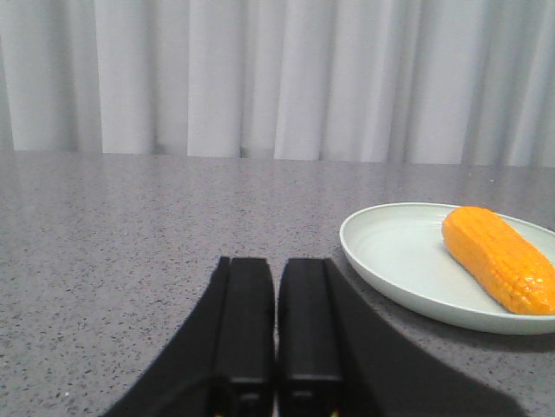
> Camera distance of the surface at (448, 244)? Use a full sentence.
The estimated depth of the surface at (448, 244) from the camera is 0.373 m.
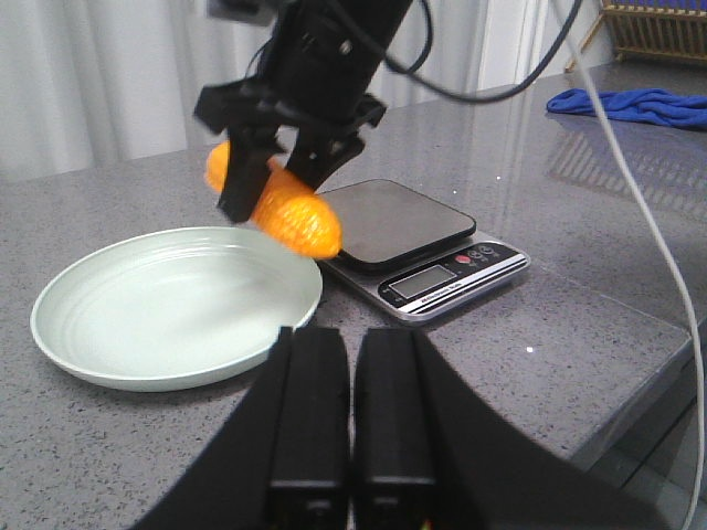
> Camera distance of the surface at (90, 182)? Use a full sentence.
The estimated depth of the surface at (90, 182) from the camera is 0.659 m.
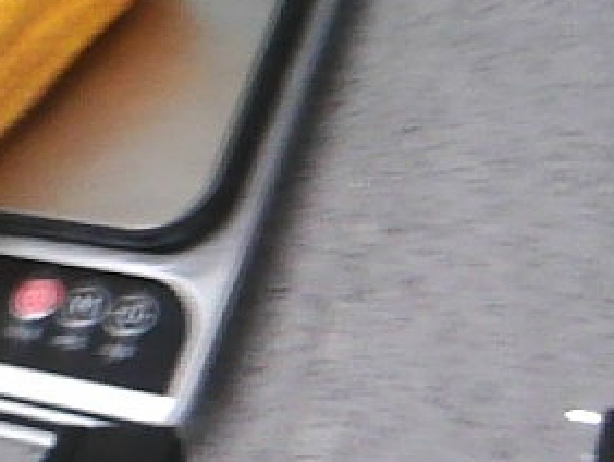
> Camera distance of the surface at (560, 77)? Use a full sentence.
The estimated depth of the surface at (560, 77) from the camera is 0.332 m.
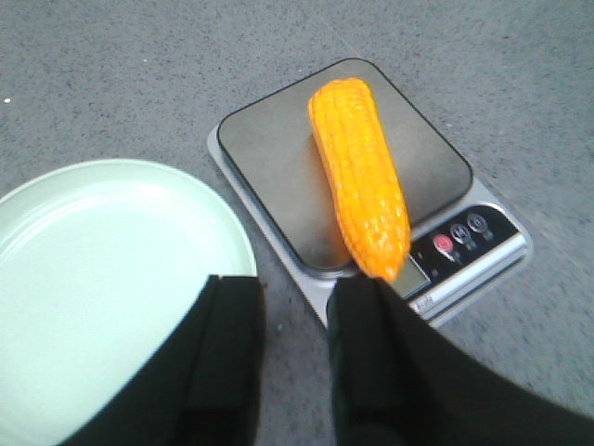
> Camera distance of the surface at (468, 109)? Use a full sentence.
The estimated depth of the surface at (468, 109) from the camera is 0.373 m.
